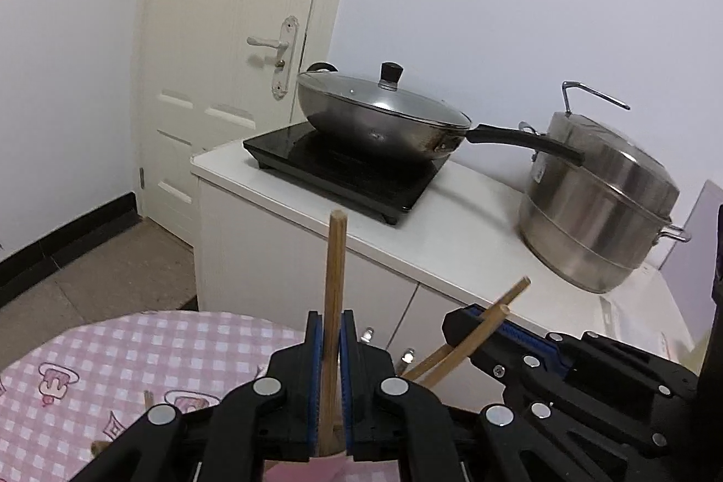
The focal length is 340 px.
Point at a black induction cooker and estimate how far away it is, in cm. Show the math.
Location: (343, 171)
Edges: (245, 140), (420, 197)
Size in the image = sqrt((420 - 245)^2 + (197 - 140)^2) = 184 px
True size ≈ 27.9 cm
Distance from the camera = focal length * true size / size in the image = 340 * 27.9 / 184 = 51.6 cm
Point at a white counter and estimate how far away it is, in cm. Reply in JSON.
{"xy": [437, 248], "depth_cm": 44.7}
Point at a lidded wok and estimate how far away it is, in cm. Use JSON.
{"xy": [382, 122], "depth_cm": 46.0}
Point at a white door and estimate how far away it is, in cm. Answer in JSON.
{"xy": [239, 61], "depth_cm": 95.7}
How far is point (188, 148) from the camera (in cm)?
124.4
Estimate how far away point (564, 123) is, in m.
0.42
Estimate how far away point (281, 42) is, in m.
0.84
